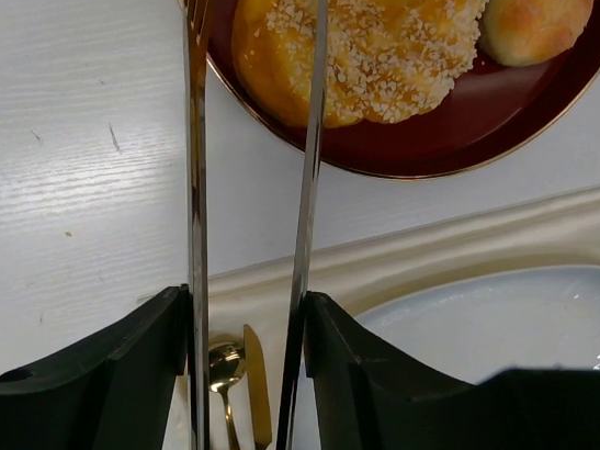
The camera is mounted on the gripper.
Q1. Suppose I mirror this picture across its horizontal axis. Would the round dark-red plate seen at (498, 108) then appear on the right or left?
A1. right

Q2. To tow the round dark-red plate seen at (498, 108) further from the centre of the photo, which side of it should the rope be tied to, left or right?
A2. right

Q3. Would a gripper entering from the right border of the photo reach the bread seen at (532, 22) sooner than one entering from the left border?
A3. yes

